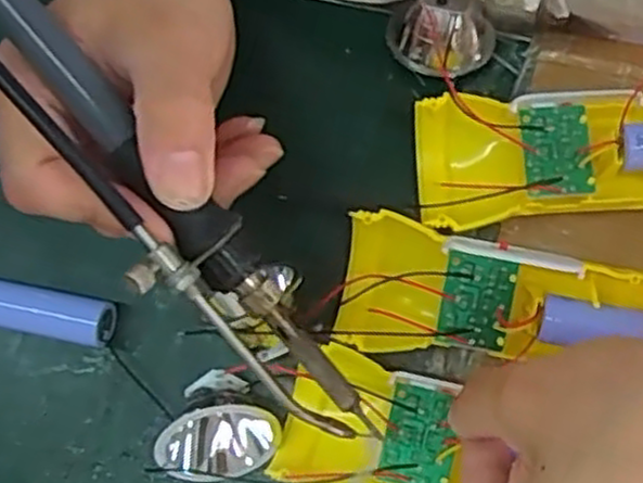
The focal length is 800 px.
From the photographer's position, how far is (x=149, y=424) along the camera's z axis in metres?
0.318

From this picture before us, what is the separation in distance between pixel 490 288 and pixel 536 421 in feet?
0.250

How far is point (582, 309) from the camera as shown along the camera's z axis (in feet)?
0.920

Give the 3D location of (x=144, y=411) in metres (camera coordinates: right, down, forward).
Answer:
(-0.066, 0.066, 0.320)

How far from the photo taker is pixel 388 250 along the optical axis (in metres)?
0.308

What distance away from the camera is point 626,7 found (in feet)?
0.890

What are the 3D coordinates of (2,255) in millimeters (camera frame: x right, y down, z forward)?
(-124, 6, 334)

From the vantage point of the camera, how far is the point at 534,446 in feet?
0.701

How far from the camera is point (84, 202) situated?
236mm

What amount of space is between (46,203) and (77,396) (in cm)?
11.2

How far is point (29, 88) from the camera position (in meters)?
0.235

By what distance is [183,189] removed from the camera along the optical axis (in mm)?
233

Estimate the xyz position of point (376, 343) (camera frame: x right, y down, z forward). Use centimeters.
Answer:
(2.2, 3.8, 29.8)

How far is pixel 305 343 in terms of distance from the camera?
25.4cm
